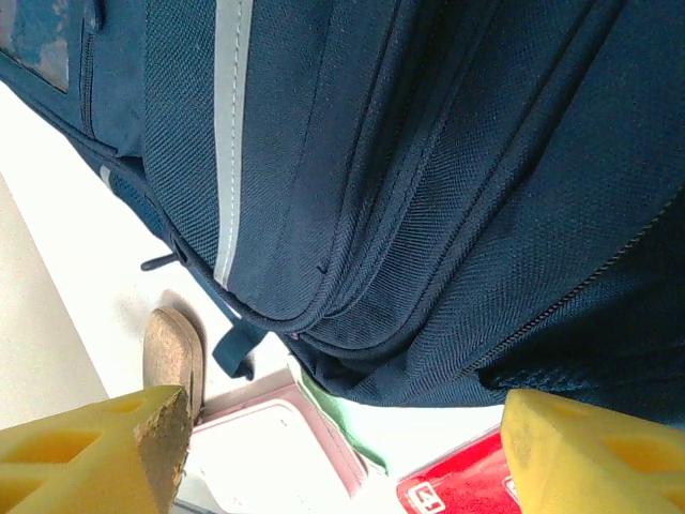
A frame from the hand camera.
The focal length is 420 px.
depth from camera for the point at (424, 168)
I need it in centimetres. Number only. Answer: 11.3
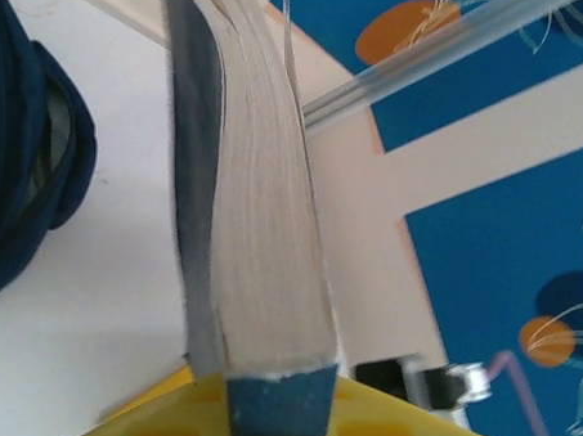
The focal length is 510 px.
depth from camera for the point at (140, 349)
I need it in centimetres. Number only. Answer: 44.4
